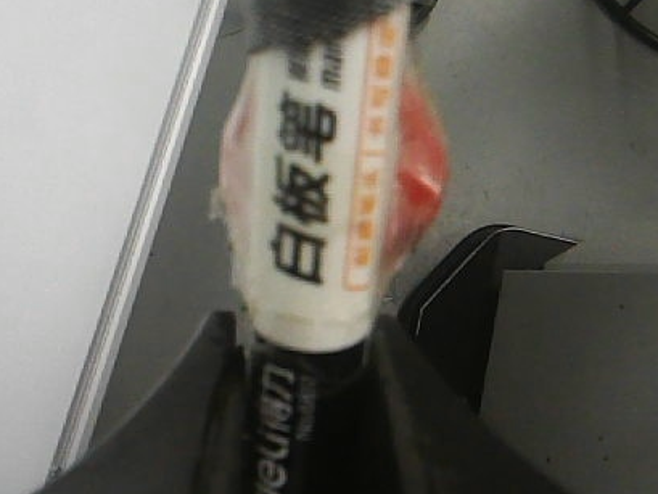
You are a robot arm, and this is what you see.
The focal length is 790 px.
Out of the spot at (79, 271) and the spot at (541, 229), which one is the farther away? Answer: spot at (541, 229)
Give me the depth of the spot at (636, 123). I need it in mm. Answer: 1212
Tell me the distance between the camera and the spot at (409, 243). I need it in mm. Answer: 103
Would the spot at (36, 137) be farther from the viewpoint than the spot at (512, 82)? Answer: No.
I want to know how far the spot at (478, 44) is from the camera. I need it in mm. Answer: 1237
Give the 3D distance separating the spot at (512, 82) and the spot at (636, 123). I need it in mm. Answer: 194
